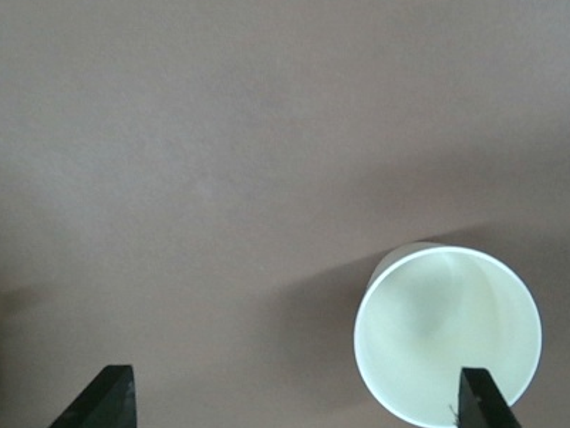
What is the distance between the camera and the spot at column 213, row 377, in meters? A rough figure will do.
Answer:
0.32 m
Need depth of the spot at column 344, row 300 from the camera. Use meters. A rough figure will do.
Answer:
0.31 m
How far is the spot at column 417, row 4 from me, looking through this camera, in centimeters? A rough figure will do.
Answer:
29 cm
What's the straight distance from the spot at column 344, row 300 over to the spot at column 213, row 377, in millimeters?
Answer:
86 mm
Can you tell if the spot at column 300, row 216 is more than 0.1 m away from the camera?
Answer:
yes
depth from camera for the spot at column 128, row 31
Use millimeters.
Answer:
307 mm
